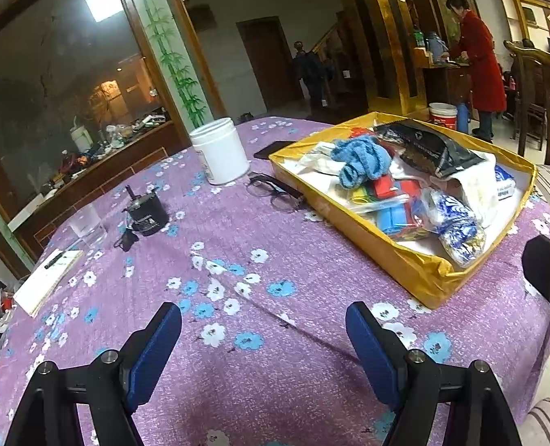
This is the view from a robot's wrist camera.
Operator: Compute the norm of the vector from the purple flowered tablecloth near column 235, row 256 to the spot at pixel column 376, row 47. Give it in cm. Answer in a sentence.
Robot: Between the purple flowered tablecloth near column 235, row 256 and the spot at pixel column 376, row 47, the distance is 206.4 cm.
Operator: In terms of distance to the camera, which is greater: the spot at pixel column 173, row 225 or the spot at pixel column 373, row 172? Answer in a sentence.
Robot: Depth comparison of the spot at pixel column 173, row 225 and the spot at pixel column 373, row 172: the farther is the spot at pixel column 173, row 225.
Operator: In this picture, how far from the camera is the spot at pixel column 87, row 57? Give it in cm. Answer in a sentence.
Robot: The spot at pixel column 87, row 57 is at a depth of 88.2 cm.
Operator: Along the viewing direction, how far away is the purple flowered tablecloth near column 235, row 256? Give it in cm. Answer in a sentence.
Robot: Measured from the camera, the purple flowered tablecloth near column 235, row 256 is 25.1 cm away.
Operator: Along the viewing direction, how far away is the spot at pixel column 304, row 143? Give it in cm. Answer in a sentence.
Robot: The image puts the spot at pixel column 304, row 143 at a depth of 35.9 cm.
